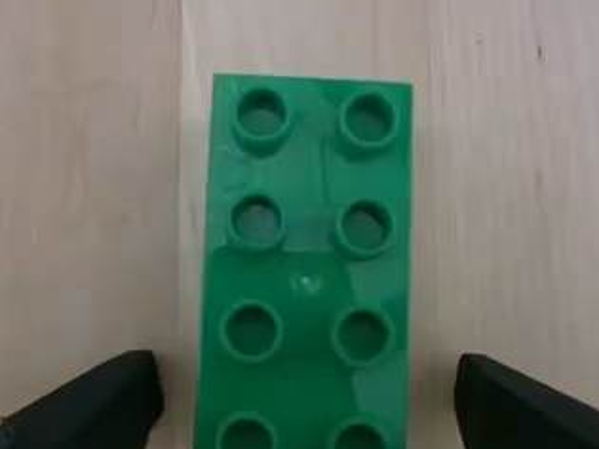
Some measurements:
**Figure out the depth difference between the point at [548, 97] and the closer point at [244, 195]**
Approximately 3.6cm.

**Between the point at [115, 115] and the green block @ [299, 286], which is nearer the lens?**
The green block @ [299, 286] is in front.

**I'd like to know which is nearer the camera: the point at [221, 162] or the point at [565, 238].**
The nearer one is the point at [221, 162].

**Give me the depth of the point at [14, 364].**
That's 10.8cm.

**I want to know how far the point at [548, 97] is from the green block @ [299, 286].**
Roughly 7.0cm in a straight line.

